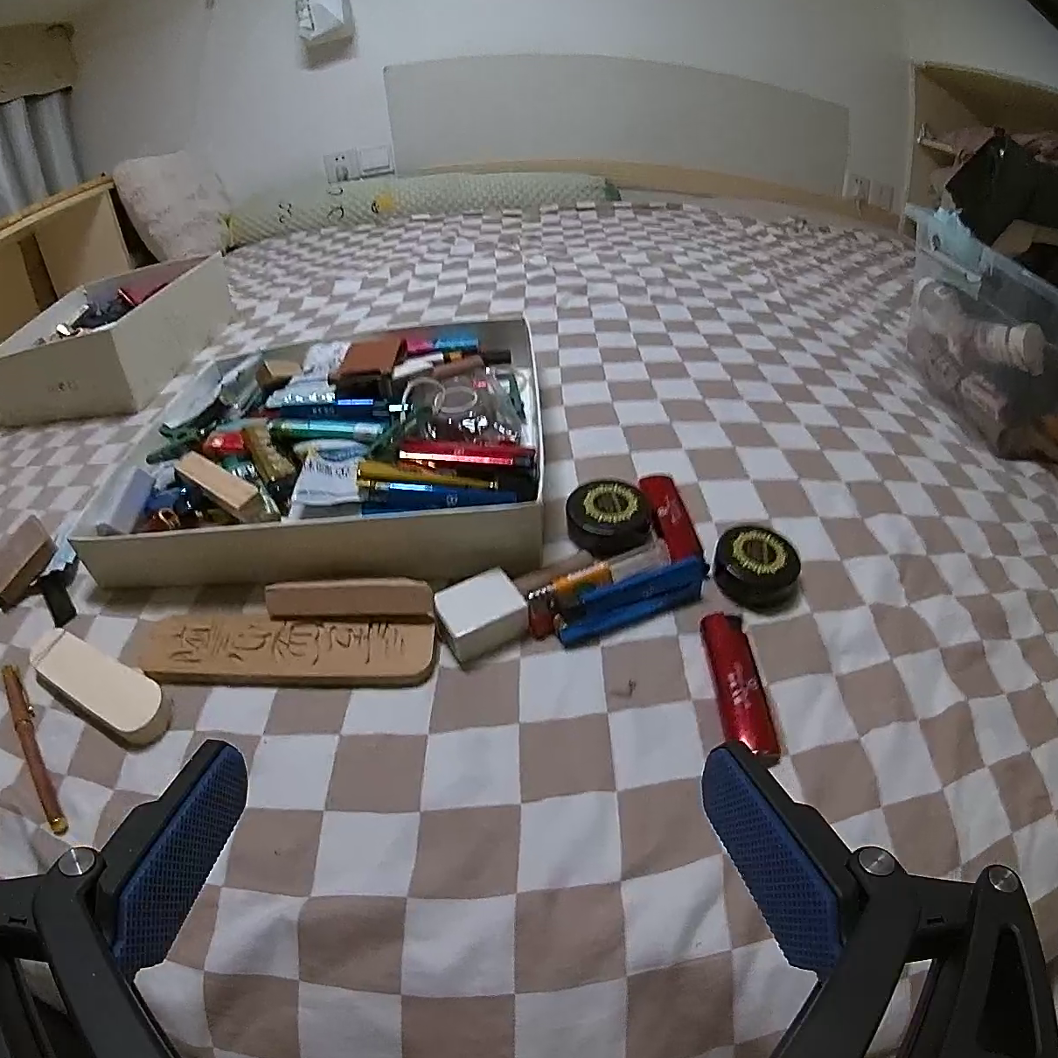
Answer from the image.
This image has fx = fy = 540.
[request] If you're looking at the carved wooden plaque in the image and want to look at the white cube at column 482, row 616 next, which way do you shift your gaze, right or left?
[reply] right
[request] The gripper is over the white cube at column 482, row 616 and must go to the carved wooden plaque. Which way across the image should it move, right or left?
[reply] left
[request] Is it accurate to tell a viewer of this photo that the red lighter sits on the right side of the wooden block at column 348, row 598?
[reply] yes
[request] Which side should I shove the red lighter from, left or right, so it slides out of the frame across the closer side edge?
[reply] left
